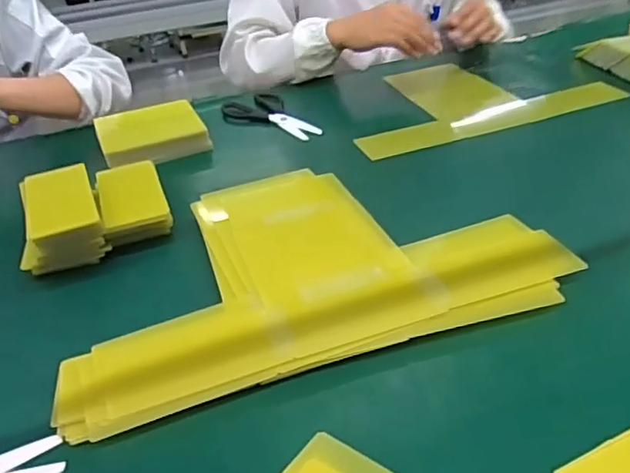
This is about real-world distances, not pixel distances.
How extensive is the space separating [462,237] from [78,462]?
15.02 inches

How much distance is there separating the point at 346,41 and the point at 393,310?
1.819ft

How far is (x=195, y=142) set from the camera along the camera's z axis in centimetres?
80.4

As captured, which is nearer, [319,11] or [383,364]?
[383,364]

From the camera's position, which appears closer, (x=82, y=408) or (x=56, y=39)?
(x=82, y=408)

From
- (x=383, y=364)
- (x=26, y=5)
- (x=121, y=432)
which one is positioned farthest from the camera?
(x=26, y=5)

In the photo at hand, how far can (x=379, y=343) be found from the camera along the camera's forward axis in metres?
0.473

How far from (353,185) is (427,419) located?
0.541 metres

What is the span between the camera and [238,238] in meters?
0.585

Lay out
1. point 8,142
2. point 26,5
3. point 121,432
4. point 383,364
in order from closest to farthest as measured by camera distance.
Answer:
point 121,432, point 383,364, point 26,5, point 8,142

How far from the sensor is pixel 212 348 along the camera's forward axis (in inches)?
18.57

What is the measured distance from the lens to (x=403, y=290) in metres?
0.505

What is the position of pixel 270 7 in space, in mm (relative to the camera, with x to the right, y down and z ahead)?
(-76, -396, 1007)

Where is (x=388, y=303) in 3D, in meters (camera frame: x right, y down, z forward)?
(0.063, 0.057, 0.496)

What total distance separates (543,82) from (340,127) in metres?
0.362

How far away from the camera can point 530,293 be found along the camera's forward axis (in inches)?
19.71

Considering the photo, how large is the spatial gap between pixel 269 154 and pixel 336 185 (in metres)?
0.296

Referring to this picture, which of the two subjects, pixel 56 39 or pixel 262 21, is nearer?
pixel 56 39

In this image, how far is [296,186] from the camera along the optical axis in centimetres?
66.0

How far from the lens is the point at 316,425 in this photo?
42.3cm

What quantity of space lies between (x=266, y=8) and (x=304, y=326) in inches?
27.81

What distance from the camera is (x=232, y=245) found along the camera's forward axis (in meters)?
0.579

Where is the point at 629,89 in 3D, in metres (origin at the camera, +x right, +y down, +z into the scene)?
(0.480, -0.224, 0.890)
